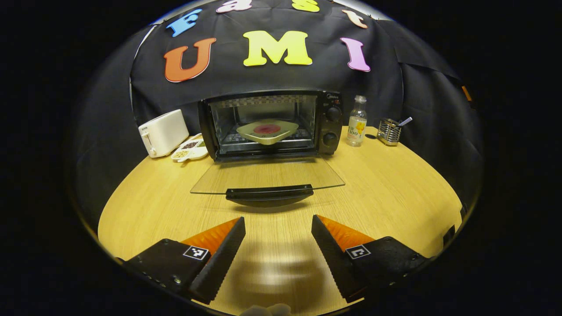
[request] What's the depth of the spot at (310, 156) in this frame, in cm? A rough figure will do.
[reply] 36 cm or so.
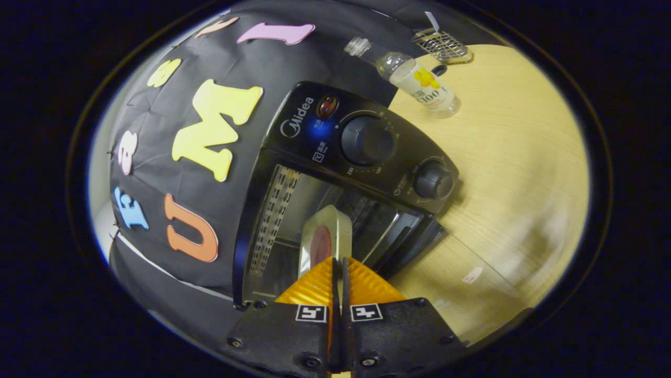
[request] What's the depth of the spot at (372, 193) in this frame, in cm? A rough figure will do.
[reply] 12 cm or so.
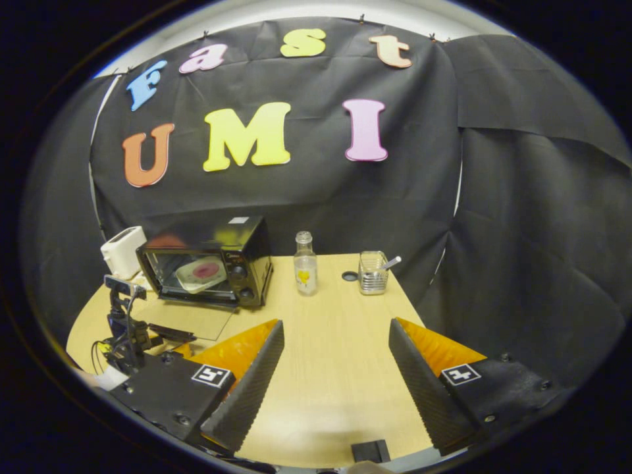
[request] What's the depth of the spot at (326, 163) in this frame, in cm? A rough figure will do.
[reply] 76 cm or so.
